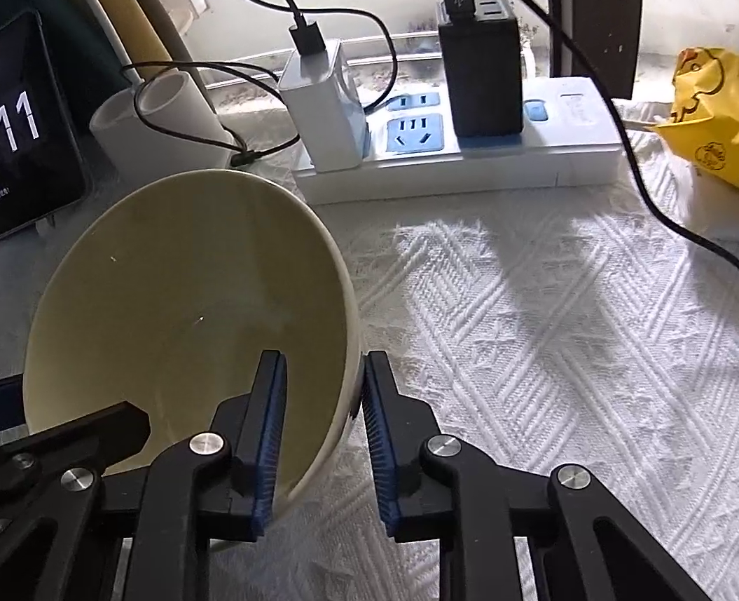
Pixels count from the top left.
**Question:** Point to the power strip, then give the depth in millimetres.
**Answer:** 468,156, 207 mm

**Question:** Which one's further back, the spot at pixel 308,531 or the spot at pixel 7,297?
**Answer:** spot at pixel 7,297

**Question:** From where this photo was taken, how far away is the spot at pixel 26,196? Use millimetres. Just the number.
**Answer:** 279

